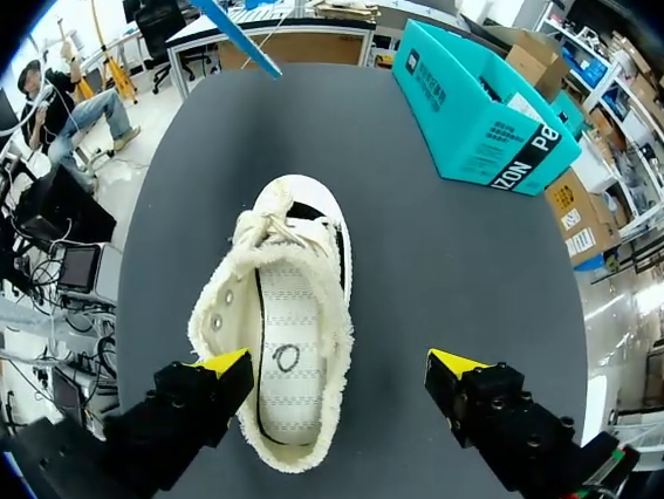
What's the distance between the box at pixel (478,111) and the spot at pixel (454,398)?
275 mm
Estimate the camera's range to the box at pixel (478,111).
206 mm
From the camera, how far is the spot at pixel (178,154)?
291 mm
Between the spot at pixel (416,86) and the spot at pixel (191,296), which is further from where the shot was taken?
The spot at pixel (416,86)
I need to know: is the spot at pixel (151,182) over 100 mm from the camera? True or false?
True
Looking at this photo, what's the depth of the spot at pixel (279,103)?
350 mm
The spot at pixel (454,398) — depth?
64 mm
